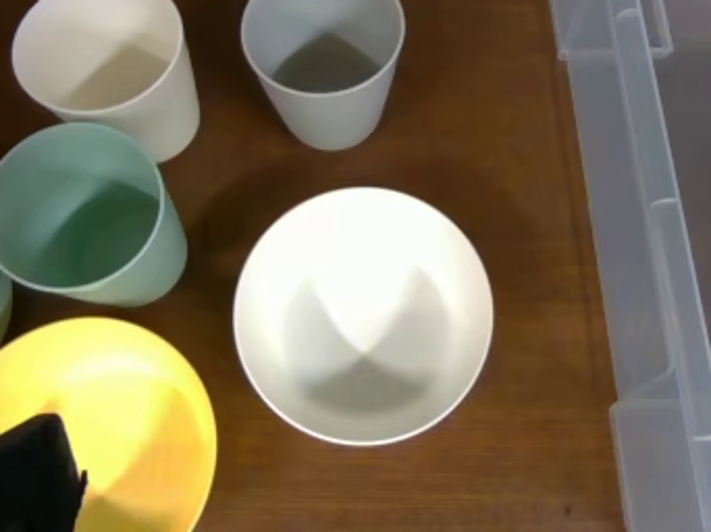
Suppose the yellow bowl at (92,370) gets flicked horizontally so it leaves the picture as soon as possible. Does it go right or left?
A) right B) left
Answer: B) left
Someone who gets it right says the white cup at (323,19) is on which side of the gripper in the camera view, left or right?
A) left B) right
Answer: A) left
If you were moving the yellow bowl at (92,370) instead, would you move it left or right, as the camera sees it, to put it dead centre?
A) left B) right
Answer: B) right
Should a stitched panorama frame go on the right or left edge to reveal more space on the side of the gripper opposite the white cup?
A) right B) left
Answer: A) right
